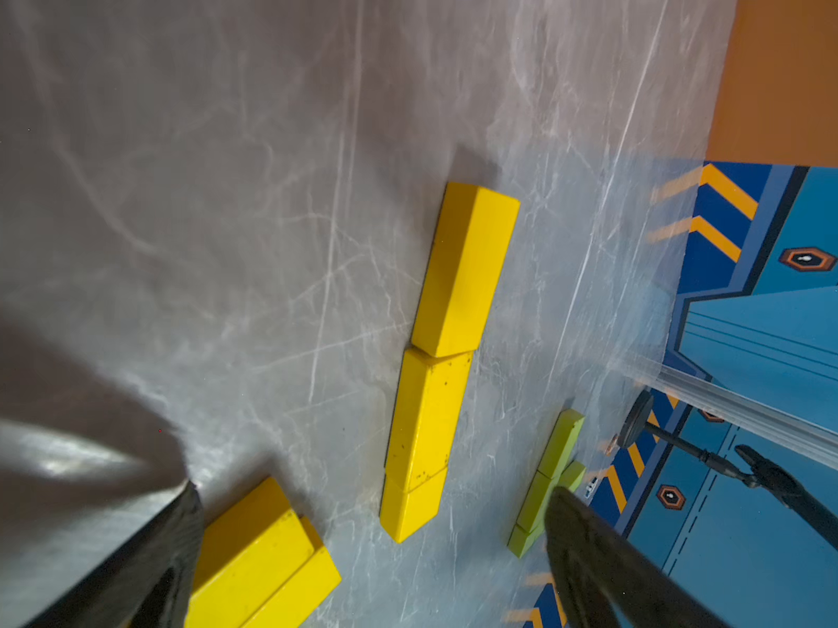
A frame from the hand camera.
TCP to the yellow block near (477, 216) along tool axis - 6 centimetres
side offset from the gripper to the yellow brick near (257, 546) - left: 4 centimetres
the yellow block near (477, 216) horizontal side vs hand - right
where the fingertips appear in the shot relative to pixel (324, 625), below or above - above
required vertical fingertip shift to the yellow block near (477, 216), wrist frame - up: 6 centimetres
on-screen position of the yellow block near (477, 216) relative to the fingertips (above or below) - above
